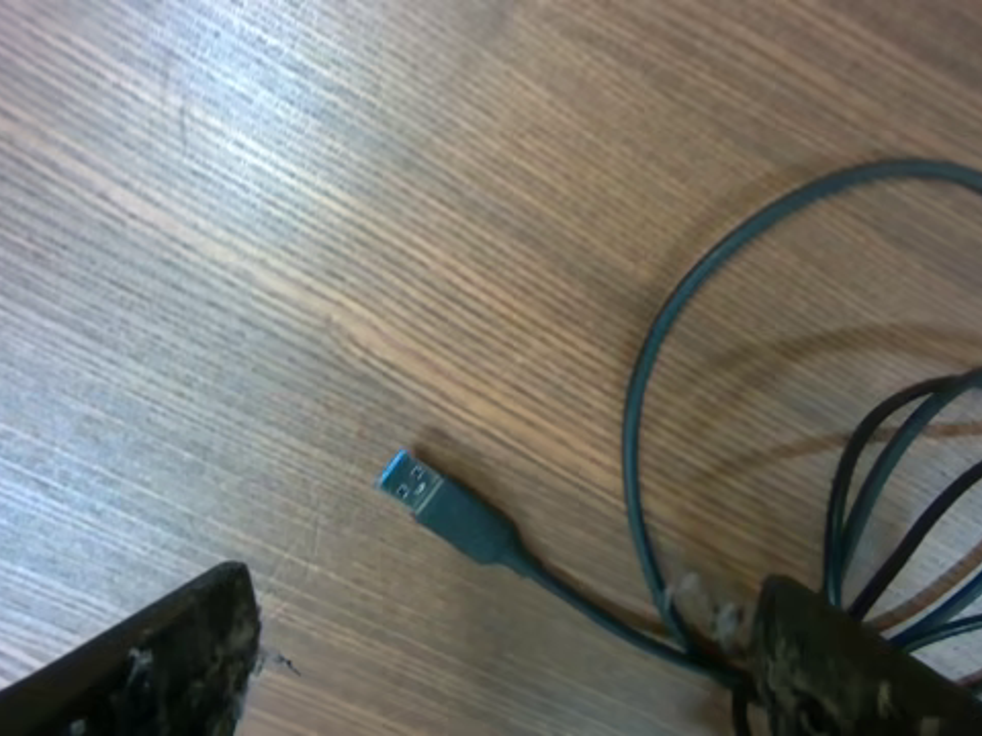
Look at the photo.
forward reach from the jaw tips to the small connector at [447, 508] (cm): 7.0
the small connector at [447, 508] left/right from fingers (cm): 1.7 to the left
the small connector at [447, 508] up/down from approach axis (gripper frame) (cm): 3.7 down
